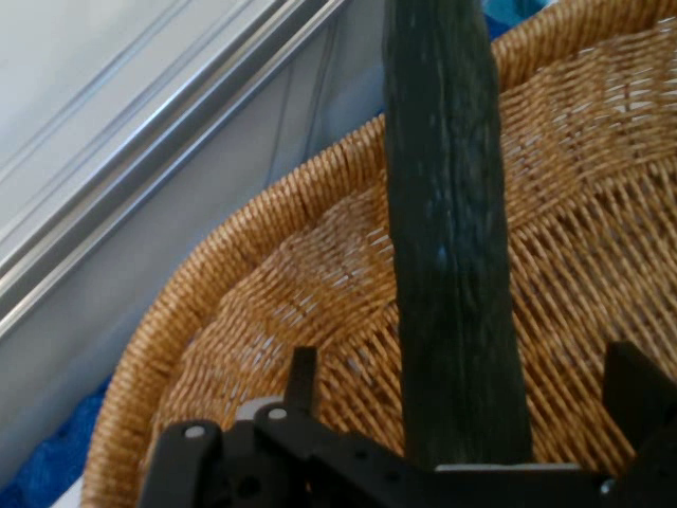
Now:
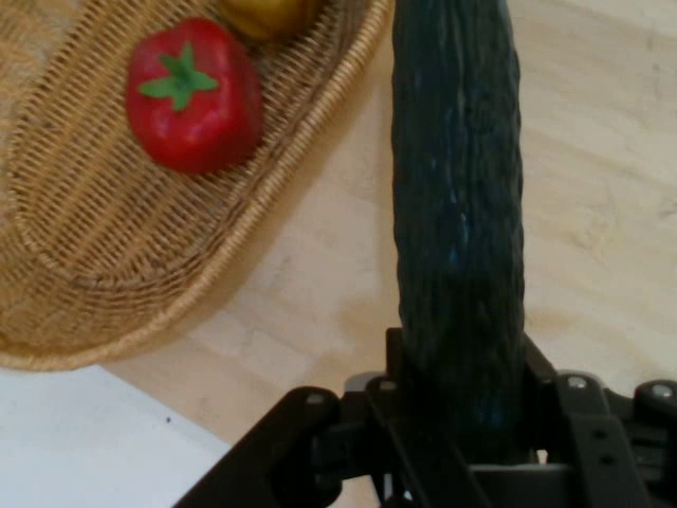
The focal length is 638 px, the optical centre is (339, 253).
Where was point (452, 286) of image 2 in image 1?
moved
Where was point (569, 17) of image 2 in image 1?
out of view
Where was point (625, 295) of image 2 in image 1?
out of view
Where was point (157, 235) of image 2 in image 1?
out of view
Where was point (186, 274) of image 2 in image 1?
out of view
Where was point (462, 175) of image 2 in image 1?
moved
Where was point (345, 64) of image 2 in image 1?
out of view
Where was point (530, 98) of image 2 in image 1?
out of view
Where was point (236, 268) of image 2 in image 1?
out of view
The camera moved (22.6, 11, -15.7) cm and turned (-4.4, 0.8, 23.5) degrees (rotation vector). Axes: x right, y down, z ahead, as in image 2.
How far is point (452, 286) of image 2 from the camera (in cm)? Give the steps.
In image 1: it moved, so can't triangulate
Estimated depth ≈ 13.8 cm
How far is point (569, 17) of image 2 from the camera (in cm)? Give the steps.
In image 1: out of view, so can't triangulate
Estimated depth ≈ 36.1 cm
